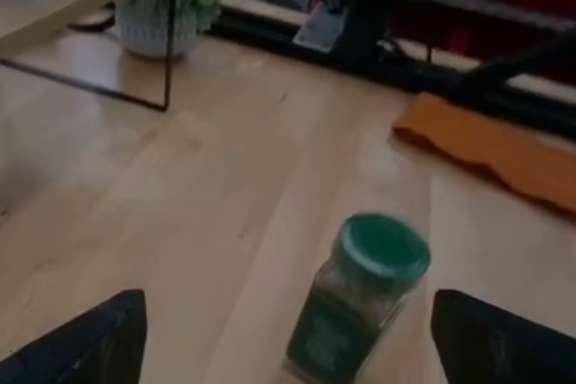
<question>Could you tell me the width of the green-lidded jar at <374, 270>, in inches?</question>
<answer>Probably around 1.6 in.</answer>
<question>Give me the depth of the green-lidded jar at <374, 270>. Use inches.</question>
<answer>The depth is 8.7 in.</answer>
